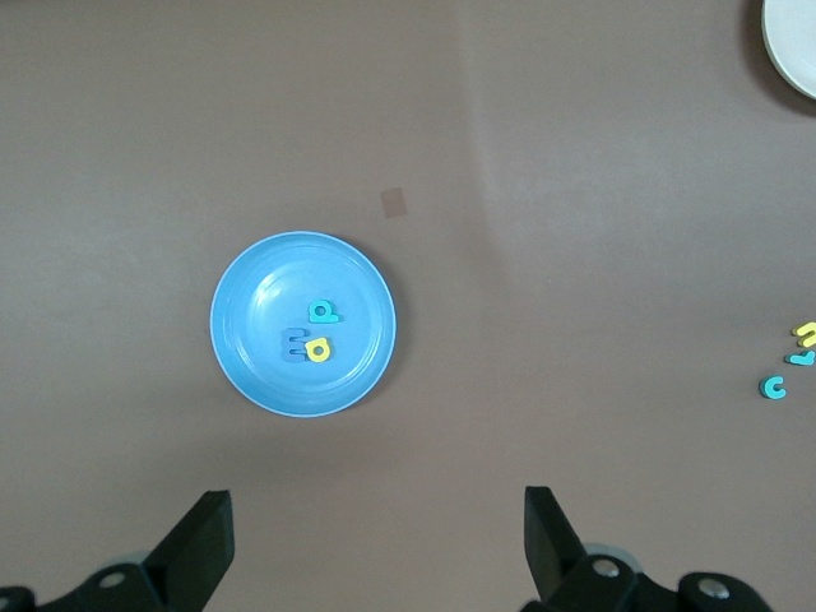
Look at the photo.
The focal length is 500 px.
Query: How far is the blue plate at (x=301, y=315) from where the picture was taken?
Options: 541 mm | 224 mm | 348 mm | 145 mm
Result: 541 mm
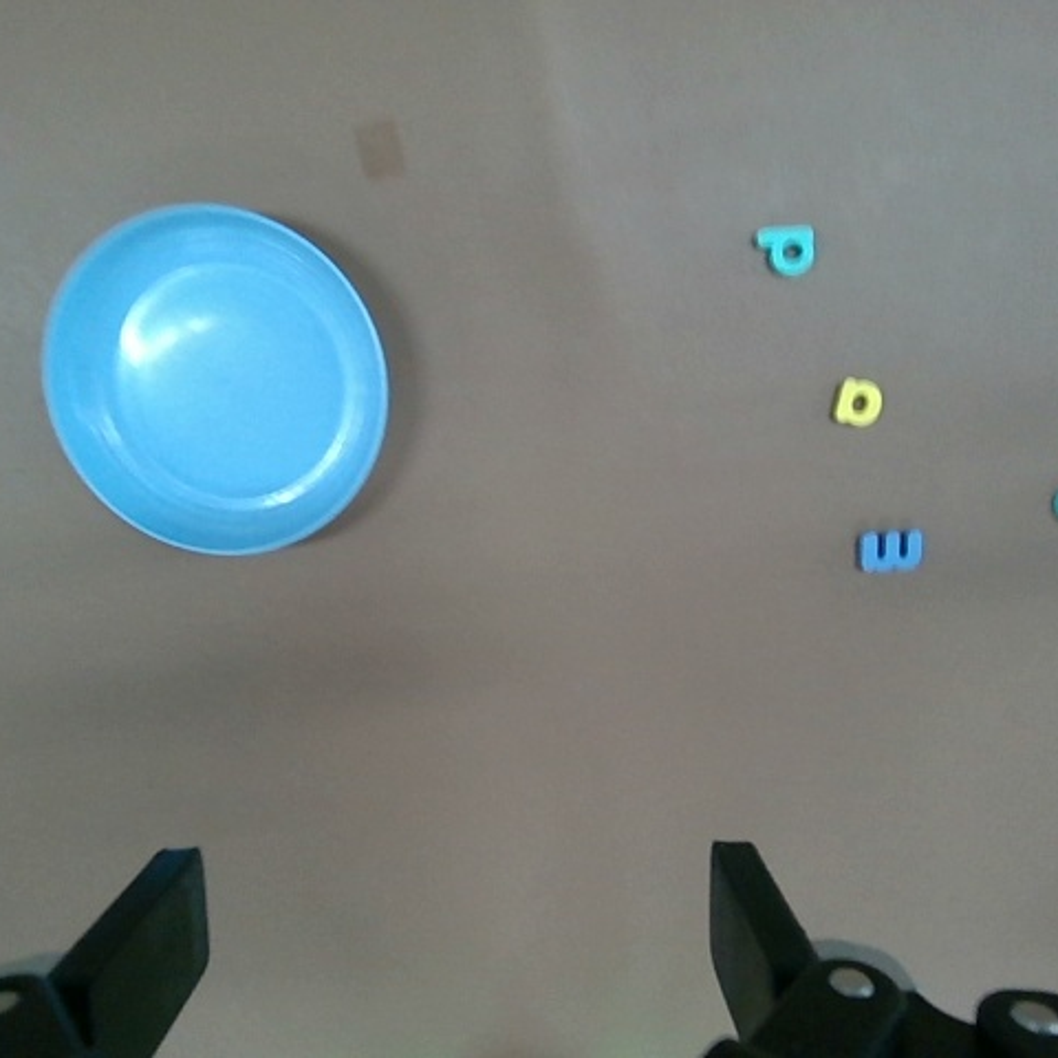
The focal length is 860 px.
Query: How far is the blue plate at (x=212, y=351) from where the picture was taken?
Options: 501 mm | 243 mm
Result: 501 mm
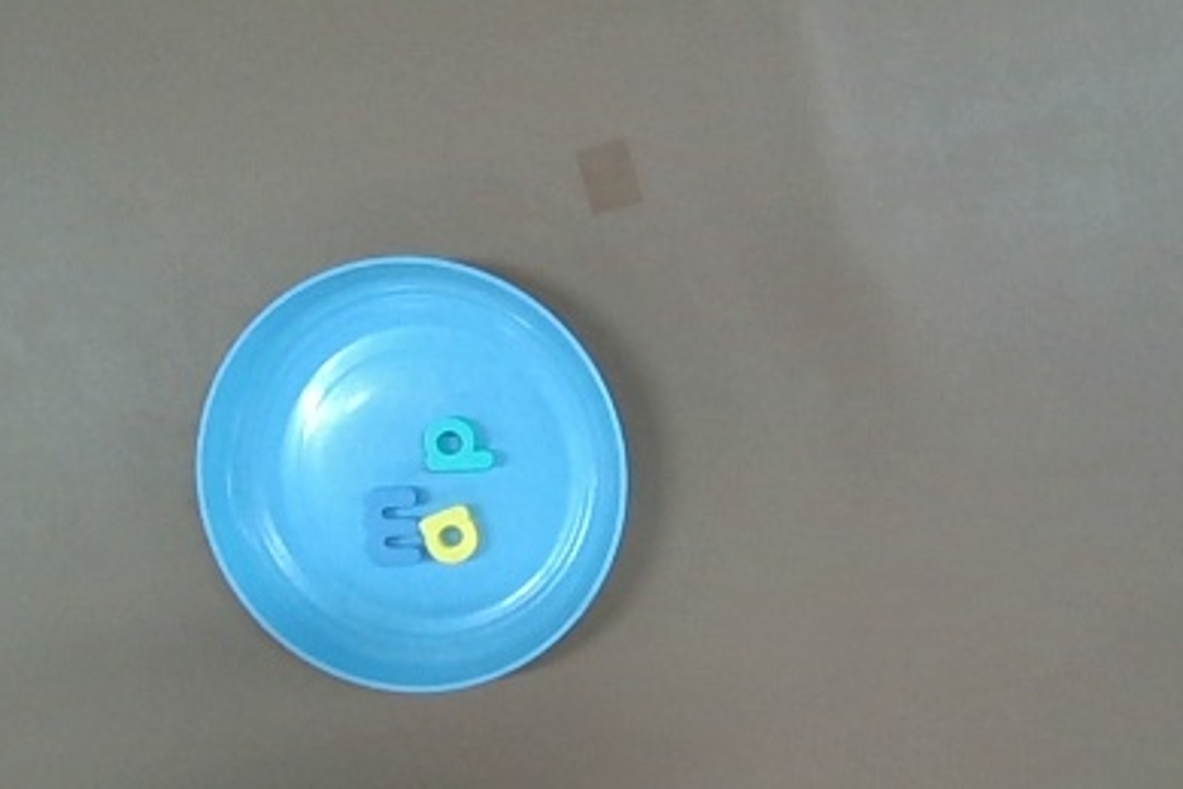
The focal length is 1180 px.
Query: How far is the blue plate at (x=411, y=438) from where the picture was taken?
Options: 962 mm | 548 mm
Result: 548 mm
